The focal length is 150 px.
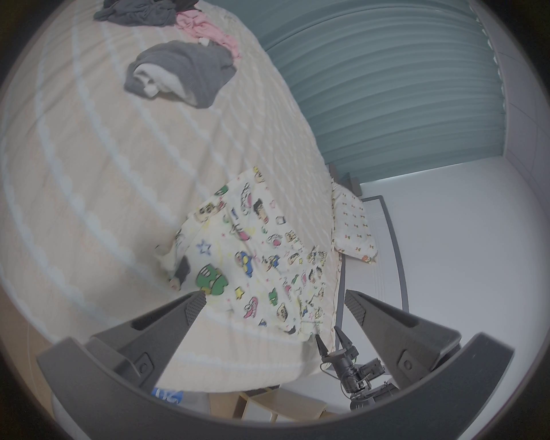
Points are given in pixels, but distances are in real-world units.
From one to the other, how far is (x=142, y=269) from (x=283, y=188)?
0.41m

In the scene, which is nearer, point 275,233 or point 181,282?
point 181,282

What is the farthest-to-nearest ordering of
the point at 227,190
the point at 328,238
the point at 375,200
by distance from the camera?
the point at 375,200, the point at 328,238, the point at 227,190

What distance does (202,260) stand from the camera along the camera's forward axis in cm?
19.5

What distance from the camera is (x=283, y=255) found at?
39.0 centimetres

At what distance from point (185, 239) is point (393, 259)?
1231 millimetres

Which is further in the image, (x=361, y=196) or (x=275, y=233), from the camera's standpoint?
(x=361, y=196)

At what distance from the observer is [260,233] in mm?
339

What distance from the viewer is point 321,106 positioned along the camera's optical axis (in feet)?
3.72

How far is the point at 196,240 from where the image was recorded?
203 mm

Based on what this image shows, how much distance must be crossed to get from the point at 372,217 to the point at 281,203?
1.16m

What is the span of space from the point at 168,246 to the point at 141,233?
0.129ft

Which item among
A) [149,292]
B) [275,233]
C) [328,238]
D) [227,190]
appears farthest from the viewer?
[328,238]

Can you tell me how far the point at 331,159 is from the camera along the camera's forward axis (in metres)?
1.55

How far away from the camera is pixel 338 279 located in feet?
3.12

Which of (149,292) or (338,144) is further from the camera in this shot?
(338,144)

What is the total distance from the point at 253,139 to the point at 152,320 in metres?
0.43

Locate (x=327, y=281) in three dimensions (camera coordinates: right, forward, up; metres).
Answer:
(0.283, 0.730, -0.324)

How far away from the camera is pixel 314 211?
70.0 centimetres

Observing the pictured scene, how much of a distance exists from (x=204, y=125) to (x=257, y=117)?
0.24 m

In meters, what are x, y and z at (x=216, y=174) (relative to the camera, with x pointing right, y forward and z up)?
(-0.108, 0.260, 0.086)

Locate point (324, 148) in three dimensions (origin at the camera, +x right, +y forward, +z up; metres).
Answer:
(0.552, 1.473, 0.775)

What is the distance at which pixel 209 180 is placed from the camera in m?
0.25
